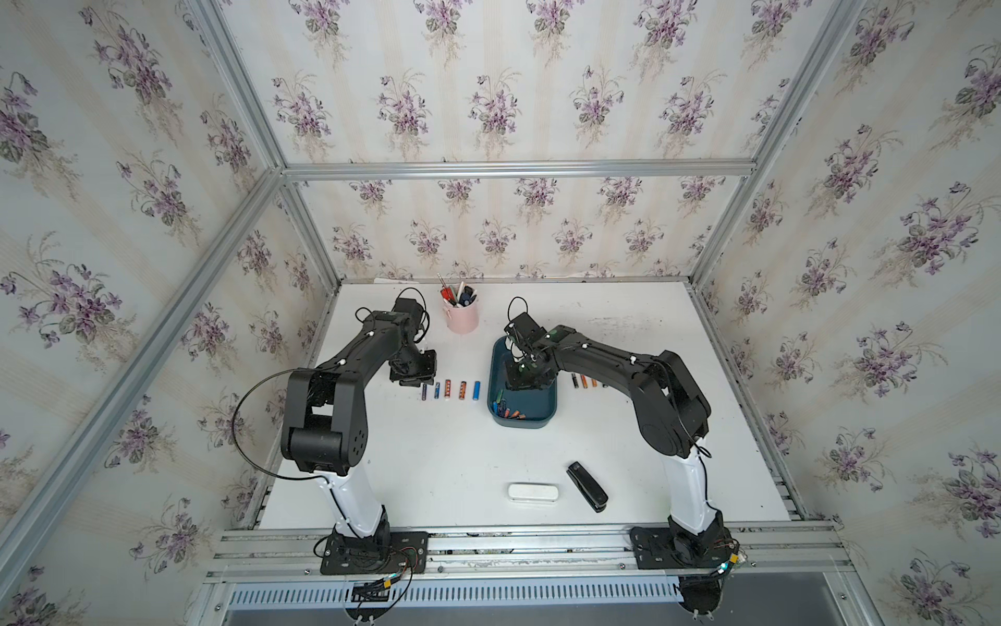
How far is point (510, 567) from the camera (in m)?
0.74
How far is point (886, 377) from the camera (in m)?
0.70
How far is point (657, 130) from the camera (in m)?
0.92
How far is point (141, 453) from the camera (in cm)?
60.9
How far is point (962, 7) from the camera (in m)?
0.58
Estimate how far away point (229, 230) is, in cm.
77.4
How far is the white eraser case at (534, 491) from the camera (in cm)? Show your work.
True span ≈ 10.7 cm
Edges: (508, 491), (559, 491)
Span in pixels = 559 - 508 = 51 px
Focal length ≈ 380 px
Distance = focal length × true span / span in pixels = 380 × 10.7 / 51 = 79.7 cm
